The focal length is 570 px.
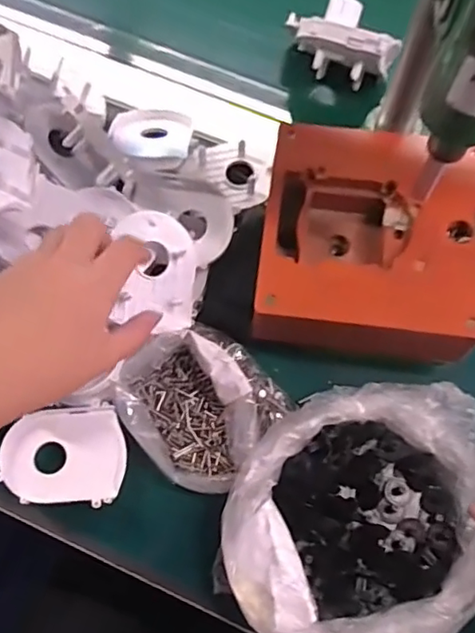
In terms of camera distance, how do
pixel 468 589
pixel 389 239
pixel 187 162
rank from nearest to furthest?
pixel 468 589 < pixel 389 239 < pixel 187 162

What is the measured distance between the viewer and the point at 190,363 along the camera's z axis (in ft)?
1.392

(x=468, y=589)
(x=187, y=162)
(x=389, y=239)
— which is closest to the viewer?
(x=468, y=589)

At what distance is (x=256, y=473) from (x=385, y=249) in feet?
0.582

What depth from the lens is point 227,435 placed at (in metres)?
0.400

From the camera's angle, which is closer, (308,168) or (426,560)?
(426,560)

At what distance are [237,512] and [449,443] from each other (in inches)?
6.04

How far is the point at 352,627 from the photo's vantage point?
1.100 ft

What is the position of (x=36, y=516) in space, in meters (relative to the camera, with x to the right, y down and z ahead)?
(-0.139, 0.138, 0.370)

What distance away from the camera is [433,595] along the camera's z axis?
1.148 feet

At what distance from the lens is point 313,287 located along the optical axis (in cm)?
38.8

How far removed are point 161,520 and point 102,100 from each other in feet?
1.158

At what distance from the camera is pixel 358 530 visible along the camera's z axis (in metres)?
0.374

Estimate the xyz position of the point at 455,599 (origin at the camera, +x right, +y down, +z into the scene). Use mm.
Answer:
(142, 184, 345)

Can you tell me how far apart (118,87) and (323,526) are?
399 mm

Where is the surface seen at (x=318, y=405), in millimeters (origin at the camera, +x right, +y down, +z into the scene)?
(55, 63, 388)

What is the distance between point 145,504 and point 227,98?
35.3 cm

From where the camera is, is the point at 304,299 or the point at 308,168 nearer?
the point at 304,299

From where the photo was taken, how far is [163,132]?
1.649 ft

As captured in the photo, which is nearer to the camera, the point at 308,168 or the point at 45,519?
the point at 45,519

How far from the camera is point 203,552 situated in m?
0.381

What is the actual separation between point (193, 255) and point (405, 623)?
0.951ft

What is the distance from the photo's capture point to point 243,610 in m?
0.329
